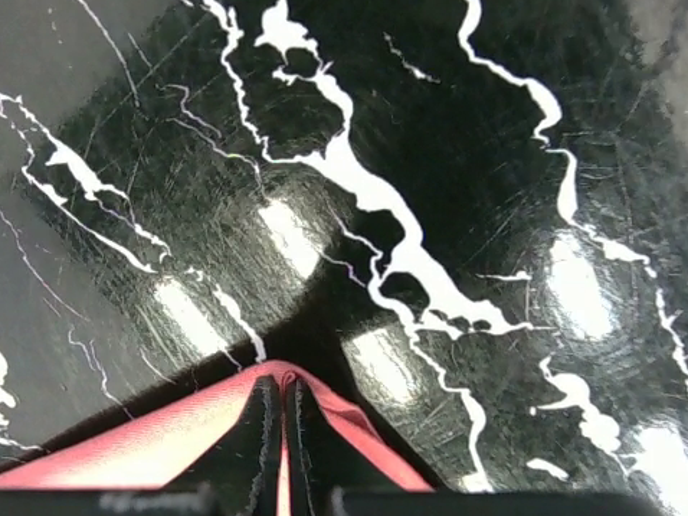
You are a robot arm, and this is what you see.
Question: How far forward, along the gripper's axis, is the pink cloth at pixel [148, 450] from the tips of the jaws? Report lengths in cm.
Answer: 0.6 centimetres along the approach axis.

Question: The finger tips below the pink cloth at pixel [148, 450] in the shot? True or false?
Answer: False.

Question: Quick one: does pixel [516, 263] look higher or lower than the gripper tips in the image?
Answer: In the image, pixel [516, 263] appears higher than the gripper tips.

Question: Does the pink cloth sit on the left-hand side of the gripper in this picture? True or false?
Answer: True.

